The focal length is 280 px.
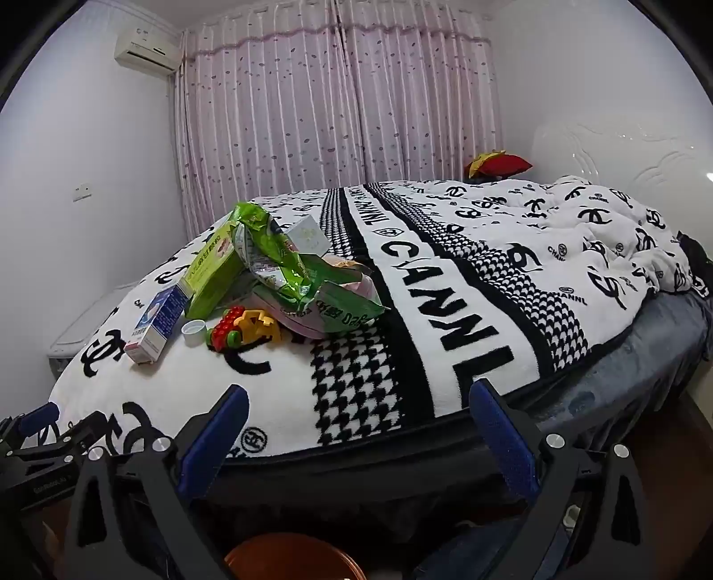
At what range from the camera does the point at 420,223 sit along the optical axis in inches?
26.61

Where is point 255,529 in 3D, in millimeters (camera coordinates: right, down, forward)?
(-170, 359, 316)

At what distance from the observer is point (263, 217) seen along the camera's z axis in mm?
255

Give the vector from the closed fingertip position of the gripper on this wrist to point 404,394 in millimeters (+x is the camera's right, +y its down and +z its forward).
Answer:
(39, 38, 104)

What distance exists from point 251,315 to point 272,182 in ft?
7.544

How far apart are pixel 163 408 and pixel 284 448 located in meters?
0.141

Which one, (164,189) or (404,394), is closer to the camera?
(404,394)

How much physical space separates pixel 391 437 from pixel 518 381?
0.452 feet

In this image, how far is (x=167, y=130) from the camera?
1.594m

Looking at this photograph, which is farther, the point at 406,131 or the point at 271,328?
the point at 406,131

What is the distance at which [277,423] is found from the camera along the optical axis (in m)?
0.225

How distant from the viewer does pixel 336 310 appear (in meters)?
0.251

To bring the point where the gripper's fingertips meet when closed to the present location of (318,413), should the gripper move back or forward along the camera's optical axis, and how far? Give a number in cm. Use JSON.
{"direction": "forward", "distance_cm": 10.0}

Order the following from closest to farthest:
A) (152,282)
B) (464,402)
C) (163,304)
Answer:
(464,402)
(163,304)
(152,282)

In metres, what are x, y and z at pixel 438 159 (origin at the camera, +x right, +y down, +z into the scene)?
(0.722, -1.359, 2.147)

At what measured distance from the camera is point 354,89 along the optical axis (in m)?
1.769

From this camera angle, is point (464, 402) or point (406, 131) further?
point (406, 131)

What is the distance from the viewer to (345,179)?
216.7cm

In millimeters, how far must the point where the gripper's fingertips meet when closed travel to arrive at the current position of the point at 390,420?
116

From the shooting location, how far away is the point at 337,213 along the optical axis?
85.4 centimetres

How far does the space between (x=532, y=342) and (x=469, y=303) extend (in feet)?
0.326

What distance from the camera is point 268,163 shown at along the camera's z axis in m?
2.064

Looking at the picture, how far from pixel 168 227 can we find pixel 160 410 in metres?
2.336

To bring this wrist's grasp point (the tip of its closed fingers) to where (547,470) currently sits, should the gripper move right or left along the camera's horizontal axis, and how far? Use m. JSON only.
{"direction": "right", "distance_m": 0.050}

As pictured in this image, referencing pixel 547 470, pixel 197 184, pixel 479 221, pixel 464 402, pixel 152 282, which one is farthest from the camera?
pixel 197 184

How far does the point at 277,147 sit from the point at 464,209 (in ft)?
6.318

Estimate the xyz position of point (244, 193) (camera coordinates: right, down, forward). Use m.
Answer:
(-1.039, -1.056, 2.173)
